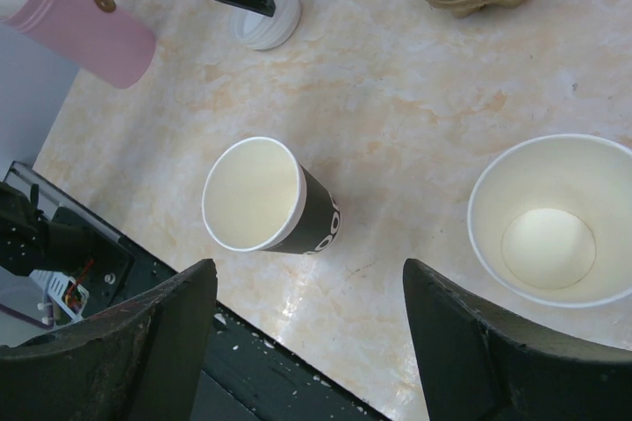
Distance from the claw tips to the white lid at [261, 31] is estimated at 374 mm.
